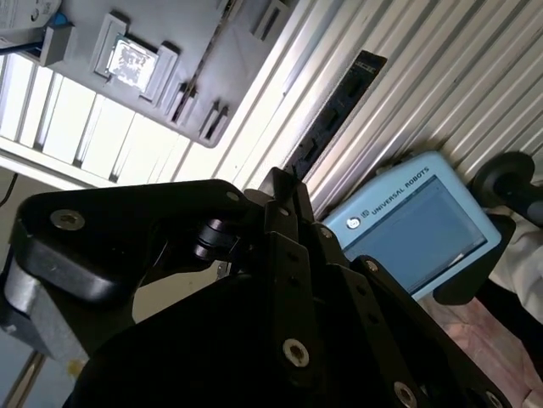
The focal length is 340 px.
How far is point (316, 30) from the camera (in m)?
0.32
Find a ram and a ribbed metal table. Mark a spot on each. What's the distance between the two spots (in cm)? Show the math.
Ram: at (338, 103), depth ≈ 13.5 cm
Ribbed metal table: at (442, 76), depth ≈ 35.7 cm
Offset across the image ≈ 18.4 cm
Depth offset = 35.7 − 13.5 = 22.2 cm
Distance = √(offset across the image² + depth offset²) = √(18.4² + 22.2²) = 28.8 cm
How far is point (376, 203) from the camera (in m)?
0.39
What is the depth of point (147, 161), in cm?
37.3
